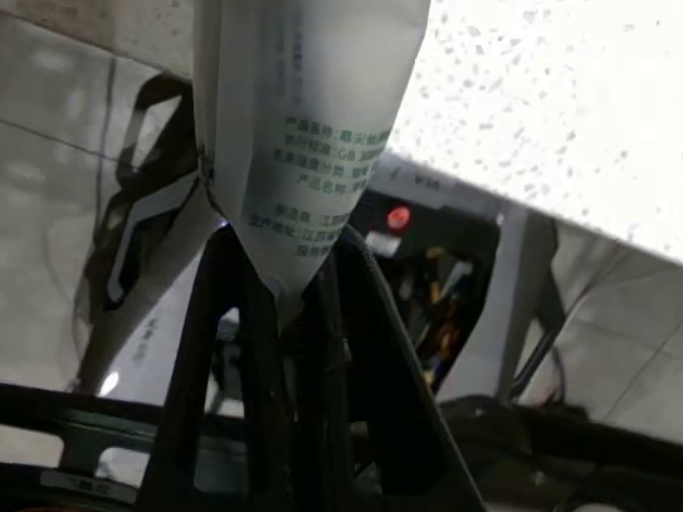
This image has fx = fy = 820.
How far is the point at (44, 105) from where the picture was taken?
Answer: 1.086 m
How much greater is the camera distance to the point at (527, 262) than to the point at (508, 483)?
Answer: 0.664 m
At what distance from the camera does the point at (72, 272) appear?
Answer: 1.209 m
the camera and the point at (71, 217) less than 1.8 m apart?
Answer: yes
